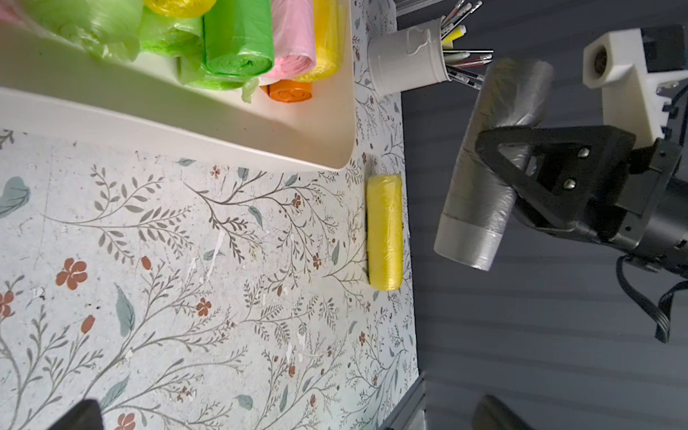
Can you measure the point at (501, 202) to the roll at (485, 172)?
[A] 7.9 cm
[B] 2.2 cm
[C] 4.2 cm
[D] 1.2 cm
[B] 2.2 cm
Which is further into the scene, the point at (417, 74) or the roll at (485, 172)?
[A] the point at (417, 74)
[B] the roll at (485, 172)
[A] the point at (417, 74)
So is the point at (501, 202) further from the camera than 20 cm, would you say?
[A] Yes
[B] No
[A] Yes
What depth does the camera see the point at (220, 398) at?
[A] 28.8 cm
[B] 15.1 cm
[A] 28.8 cm
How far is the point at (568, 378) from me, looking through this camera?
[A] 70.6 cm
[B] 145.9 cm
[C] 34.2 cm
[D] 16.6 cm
[A] 70.6 cm
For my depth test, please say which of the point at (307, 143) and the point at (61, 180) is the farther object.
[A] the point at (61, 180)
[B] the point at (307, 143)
[B] the point at (307, 143)
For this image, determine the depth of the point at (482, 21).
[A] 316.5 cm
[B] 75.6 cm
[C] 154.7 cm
[B] 75.6 cm
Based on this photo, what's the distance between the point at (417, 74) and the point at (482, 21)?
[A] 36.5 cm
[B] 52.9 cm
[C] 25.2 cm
[C] 25.2 cm
